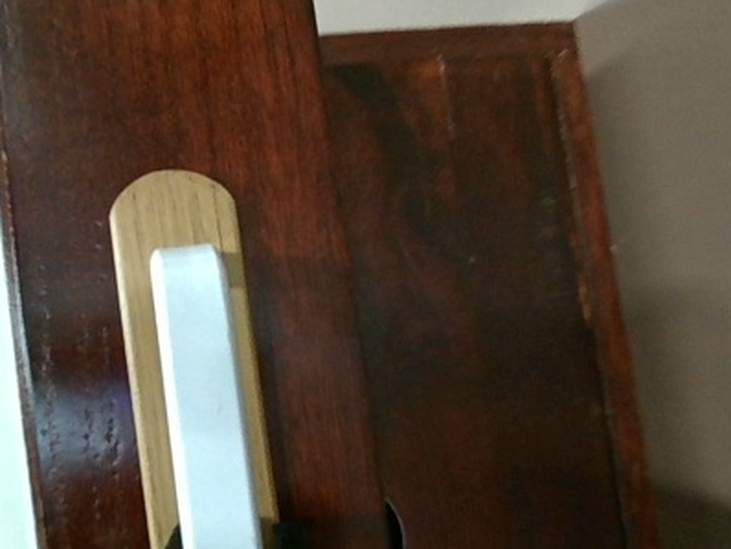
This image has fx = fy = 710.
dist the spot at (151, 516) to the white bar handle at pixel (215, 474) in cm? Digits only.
3.1
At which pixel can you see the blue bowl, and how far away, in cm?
Not in frame
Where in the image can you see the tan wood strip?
(173, 215)
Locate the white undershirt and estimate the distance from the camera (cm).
No white undershirt in view
